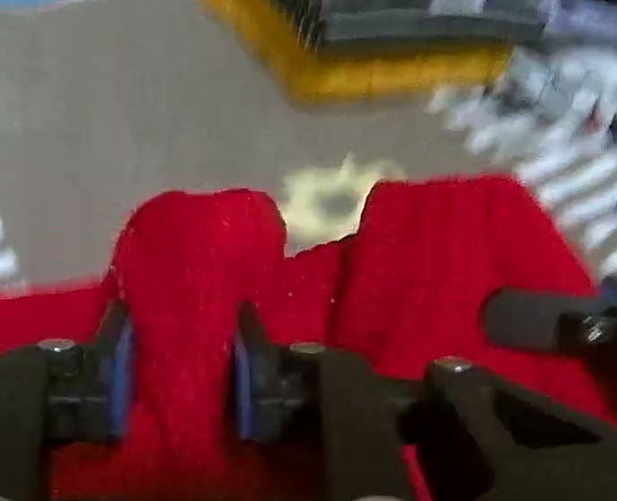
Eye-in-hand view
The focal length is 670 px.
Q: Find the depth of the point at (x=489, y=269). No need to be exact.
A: Roughly 229 millimeters.
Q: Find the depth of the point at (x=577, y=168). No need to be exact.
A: Roughly 453 millimeters.
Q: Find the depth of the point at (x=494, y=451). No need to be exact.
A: Roughly 78 millimeters.
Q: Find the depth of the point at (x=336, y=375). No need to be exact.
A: Roughly 103 millimeters.
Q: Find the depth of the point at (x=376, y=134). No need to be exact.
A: Roughly 426 millimeters.
